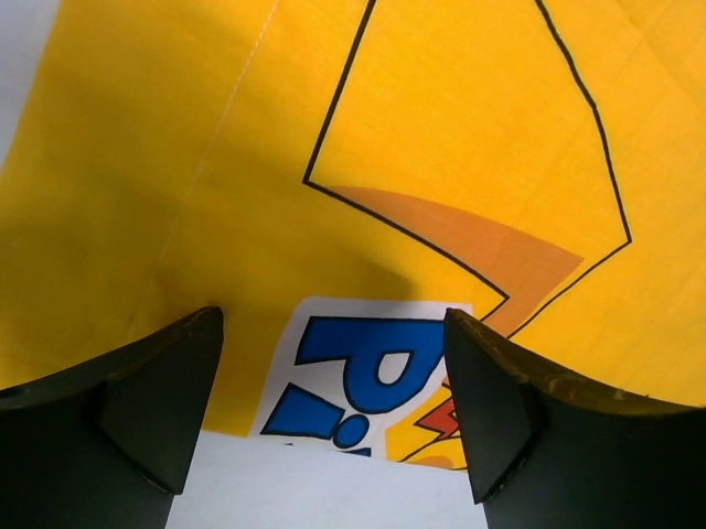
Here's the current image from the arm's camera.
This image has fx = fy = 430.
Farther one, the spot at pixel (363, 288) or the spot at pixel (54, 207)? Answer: The spot at pixel (363, 288) is more distant.
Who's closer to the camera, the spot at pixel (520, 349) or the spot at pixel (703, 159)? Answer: The spot at pixel (520, 349), it seems.
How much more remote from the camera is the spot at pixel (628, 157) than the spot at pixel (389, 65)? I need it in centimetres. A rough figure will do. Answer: By about 4 cm.
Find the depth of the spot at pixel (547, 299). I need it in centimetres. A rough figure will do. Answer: Estimated at 19 cm.
